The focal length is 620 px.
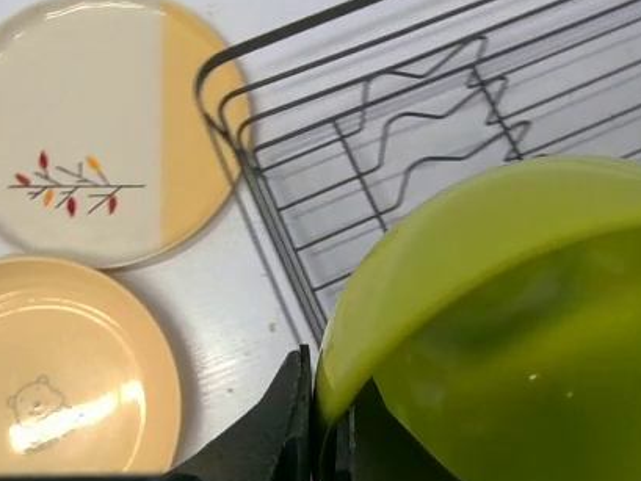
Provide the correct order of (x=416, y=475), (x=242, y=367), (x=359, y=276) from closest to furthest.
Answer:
(x=416, y=475), (x=359, y=276), (x=242, y=367)

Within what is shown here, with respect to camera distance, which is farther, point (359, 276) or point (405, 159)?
point (405, 159)

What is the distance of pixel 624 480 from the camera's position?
0.507ft

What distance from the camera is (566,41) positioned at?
1.537 ft

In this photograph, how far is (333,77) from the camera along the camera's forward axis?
0.464m

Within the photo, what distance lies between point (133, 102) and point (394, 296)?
395 mm

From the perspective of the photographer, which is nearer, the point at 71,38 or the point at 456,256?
the point at 456,256

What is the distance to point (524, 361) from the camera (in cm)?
17.4

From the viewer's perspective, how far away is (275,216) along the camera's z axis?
43.9 centimetres

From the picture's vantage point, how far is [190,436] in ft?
1.328

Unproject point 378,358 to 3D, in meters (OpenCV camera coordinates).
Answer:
(0.010, 0.020, 0.101)

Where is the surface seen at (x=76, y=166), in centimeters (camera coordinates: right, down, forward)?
(-17.1, -5.0, 44.6)

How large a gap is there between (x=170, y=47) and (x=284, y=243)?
0.169m

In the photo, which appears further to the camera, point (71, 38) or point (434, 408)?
point (71, 38)

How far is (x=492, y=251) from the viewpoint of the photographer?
9.9 centimetres

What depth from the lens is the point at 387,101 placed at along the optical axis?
0.458 meters

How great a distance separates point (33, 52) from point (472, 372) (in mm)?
422

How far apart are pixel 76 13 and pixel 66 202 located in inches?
5.68

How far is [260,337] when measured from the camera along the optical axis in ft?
1.380

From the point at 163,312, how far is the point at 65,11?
0.236m

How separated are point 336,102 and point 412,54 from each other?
7.0cm

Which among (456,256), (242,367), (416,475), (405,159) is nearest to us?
(416,475)

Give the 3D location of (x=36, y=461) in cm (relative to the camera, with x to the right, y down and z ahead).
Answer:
(-18.5, 14.5, 39.9)
